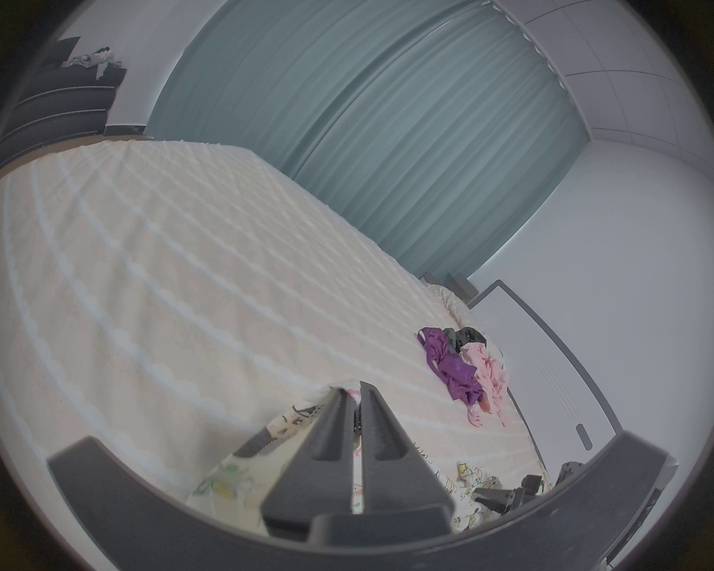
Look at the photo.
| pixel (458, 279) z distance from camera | 1.71 m |
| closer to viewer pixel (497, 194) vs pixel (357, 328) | pixel (357, 328) |
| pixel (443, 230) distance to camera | 1.45 m |
